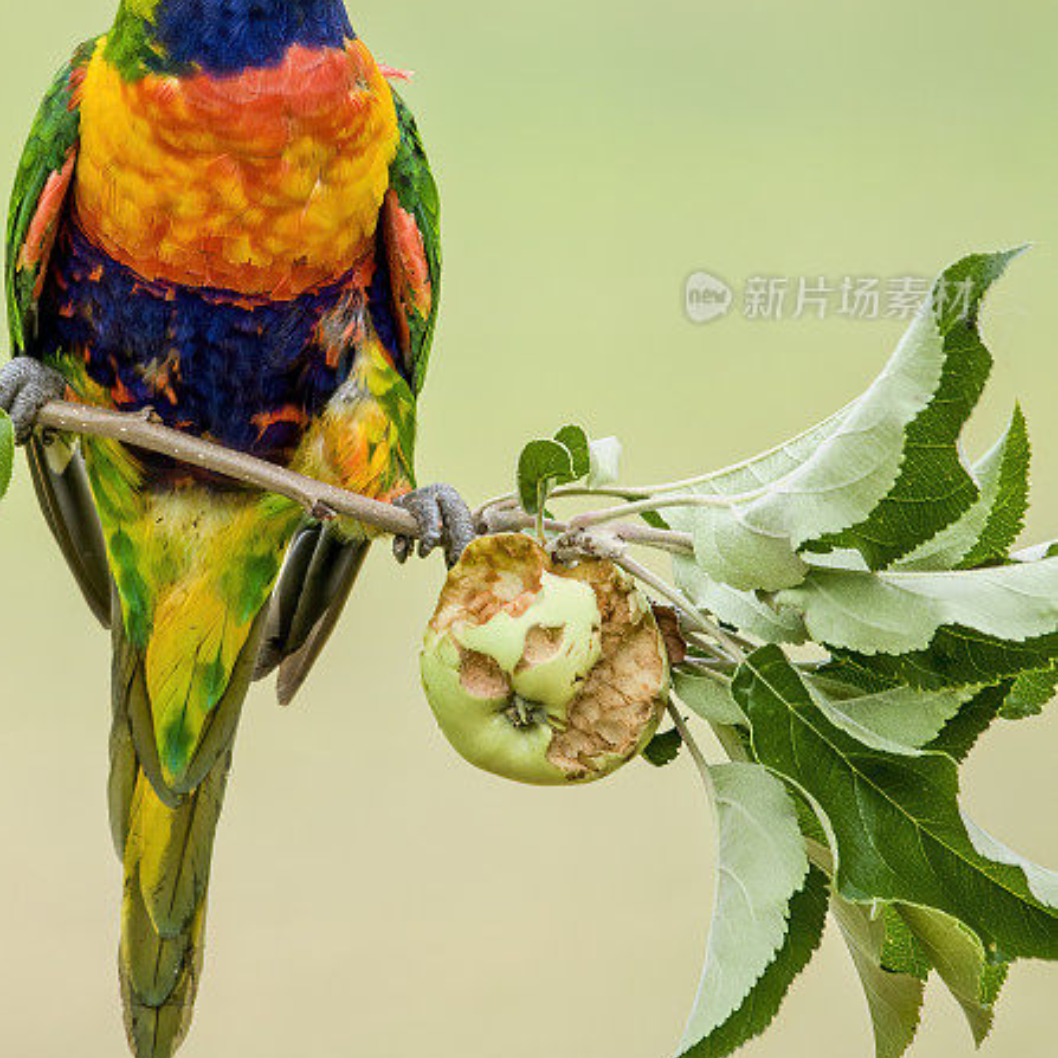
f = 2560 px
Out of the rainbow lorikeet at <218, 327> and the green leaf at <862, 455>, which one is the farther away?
The rainbow lorikeet

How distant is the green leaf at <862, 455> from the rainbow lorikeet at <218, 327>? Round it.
Approx. 21 cm

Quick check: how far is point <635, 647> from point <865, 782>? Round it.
Approx. 5 cm

